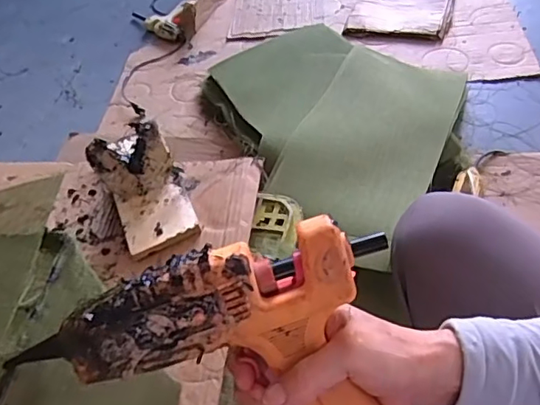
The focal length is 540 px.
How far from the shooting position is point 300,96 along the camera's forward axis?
1.17 m

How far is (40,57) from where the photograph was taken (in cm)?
160.7

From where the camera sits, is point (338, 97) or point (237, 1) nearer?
point (338, 97)

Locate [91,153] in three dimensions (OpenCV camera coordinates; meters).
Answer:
(-0.199, -0.063, 0.666)

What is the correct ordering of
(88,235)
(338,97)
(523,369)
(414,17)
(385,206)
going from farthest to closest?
1. (414,17)
2. (338,97)
3. (385,206)
4. (88,235)
5. (523,369)

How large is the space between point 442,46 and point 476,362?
1.12 metres

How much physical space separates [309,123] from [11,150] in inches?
29.79

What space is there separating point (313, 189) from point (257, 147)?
179mm

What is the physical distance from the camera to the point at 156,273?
31.9cm

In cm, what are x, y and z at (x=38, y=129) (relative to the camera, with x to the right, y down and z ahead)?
(-54.8, -19.0, 141.8)

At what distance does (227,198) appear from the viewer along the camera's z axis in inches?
27.15

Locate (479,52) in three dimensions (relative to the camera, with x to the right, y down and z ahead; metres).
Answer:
(0.528, -0.379, 1.252)

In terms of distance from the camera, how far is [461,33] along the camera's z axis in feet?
4.29

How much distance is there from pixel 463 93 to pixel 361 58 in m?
0.25

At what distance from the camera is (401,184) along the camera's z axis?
966 mm

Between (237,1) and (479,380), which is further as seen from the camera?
(237,1)

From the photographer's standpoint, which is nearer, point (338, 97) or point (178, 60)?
point (338, 97)

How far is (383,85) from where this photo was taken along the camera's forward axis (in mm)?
1137

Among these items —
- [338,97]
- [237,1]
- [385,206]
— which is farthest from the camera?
[237,1]

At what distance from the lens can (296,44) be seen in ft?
4.20

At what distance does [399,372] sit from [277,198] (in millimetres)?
411

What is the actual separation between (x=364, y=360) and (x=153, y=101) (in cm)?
116.6

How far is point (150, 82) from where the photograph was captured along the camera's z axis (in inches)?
56.41
